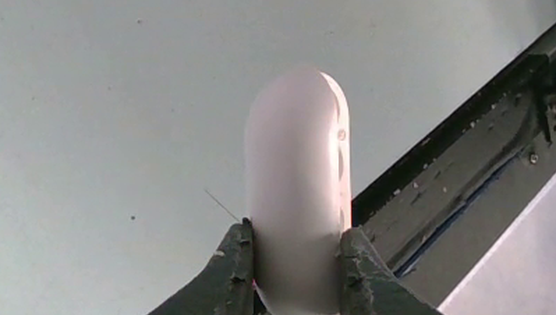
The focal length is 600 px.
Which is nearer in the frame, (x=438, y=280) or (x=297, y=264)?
(x=297, y=264)

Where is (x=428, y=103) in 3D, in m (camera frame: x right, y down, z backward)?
(0.117, -0.041, -0.458)

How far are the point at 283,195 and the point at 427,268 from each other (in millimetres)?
368

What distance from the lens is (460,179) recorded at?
493mm

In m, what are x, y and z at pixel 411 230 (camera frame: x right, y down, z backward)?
(0.105, 0.057, -0.462)

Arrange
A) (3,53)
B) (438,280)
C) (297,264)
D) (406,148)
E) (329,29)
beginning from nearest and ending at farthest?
(297,264) → (3,53) → (329,29) → (406,148) → (438,280)

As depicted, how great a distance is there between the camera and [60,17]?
0.283 m

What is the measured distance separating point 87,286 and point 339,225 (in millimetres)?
207

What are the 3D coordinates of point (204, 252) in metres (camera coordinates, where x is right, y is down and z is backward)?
(-0.042, 0.055, -0.348)

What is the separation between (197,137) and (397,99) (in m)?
0.169

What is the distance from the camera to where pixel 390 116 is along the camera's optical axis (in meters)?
0.432

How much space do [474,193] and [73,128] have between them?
1.134 ft

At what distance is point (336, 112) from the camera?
0.139 m

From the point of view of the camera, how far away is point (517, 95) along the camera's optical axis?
0.531 metres

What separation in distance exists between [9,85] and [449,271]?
0.369 metres

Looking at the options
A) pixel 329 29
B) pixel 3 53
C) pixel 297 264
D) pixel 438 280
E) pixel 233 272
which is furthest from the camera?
pixel 438 280

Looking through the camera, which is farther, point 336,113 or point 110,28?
point 110,28

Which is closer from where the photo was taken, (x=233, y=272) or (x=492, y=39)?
(x=233, y=272)

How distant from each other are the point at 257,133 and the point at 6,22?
180mm

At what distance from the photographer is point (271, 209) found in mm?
138

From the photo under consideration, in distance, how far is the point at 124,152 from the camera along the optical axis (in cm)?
31.0

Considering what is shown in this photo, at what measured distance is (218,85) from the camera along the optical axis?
0.340 metres

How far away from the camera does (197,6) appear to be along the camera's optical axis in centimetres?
32.5
